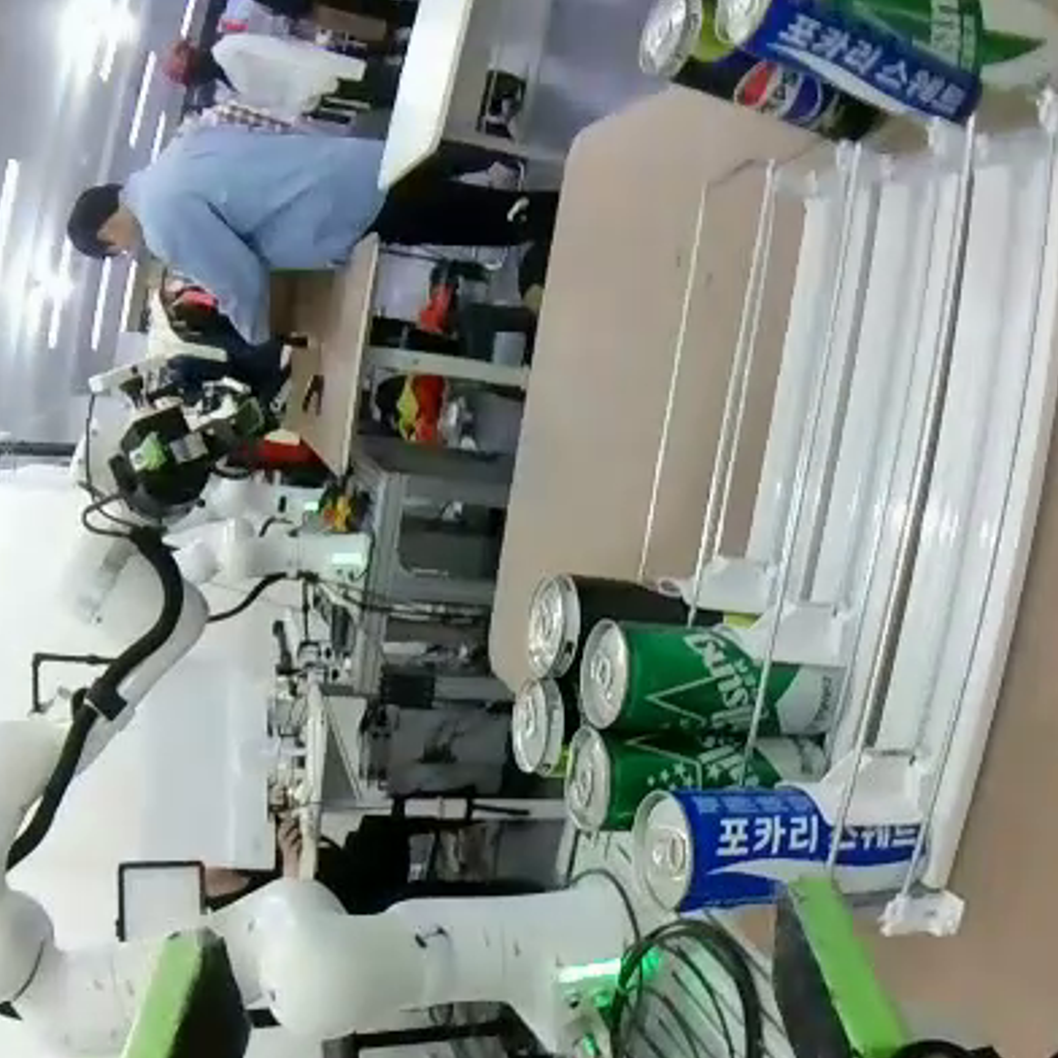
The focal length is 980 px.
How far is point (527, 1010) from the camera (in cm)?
101.4
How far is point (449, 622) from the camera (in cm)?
314.6
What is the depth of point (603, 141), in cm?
87.7
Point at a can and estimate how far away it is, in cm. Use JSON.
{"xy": [708, 848], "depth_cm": 39.1}
